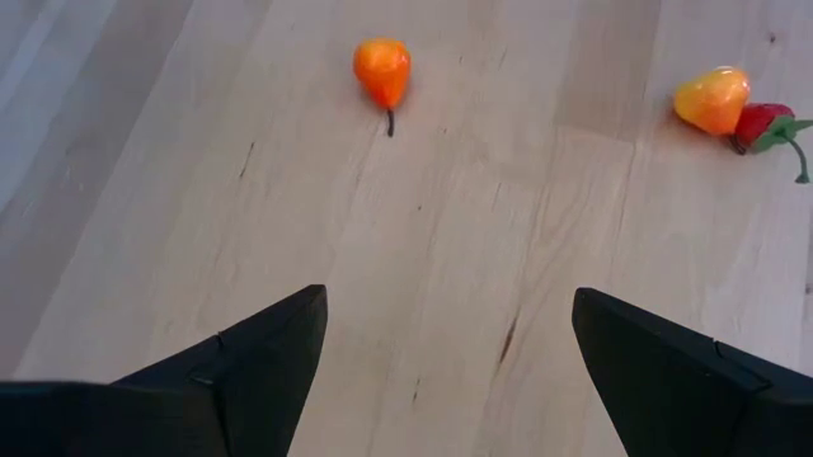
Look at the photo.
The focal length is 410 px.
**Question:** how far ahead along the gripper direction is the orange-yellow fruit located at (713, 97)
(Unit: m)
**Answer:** Roughly 0.119m ahead of the tips.

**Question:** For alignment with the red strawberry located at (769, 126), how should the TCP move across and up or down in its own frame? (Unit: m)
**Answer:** Shift 0.173m right and 0.036m up.

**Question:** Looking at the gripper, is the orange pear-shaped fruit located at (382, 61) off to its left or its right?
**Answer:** From what I can see, left.

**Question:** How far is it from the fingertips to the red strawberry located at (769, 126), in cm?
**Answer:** Distance is 21.3cm.

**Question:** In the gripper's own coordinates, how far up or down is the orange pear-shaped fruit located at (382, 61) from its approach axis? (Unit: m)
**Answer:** The gripper should go 0.066m up.

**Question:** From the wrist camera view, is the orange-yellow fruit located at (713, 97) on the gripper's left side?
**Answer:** No

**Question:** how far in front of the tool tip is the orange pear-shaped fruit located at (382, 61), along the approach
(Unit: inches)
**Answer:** It's 5.3in.

